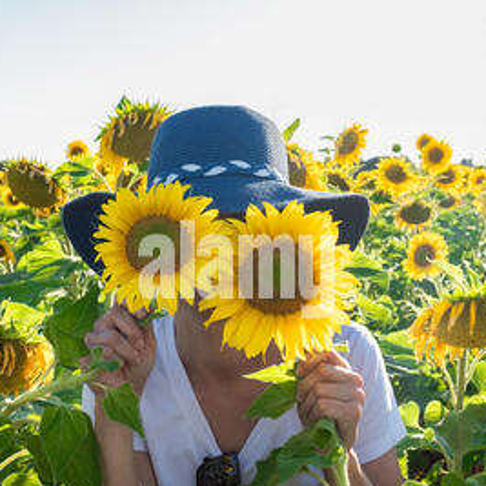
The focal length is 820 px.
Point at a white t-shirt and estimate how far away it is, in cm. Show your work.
Position in the image: (199, 441)
Edge pixels: (86, 412), (403, 426)
Size in pixels = √((403 − 86)² + (426 − 412)²) = 317 px
Physical size ≈ 42.8 cm
Distance = focal length × physical size / size in pixels = 820 × 42.8 / 317 = 110.7 cm
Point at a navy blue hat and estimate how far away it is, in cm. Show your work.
Position in the image: (222, 175)
Edge pixels: (66, 204), (364, 197)
Size in pixels = √((364 − 66)² + (204 − 197)²) = 298 px
Physical size ≈ 37.6 cm
Distance = focal length × physical size / size in pixels = 820 × 37.6 / 298 = 103.5 cm
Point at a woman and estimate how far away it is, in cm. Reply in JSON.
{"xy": [217, 381], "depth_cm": 114.6}
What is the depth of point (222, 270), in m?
0.745
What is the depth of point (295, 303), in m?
0.750
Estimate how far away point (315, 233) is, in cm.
74.9
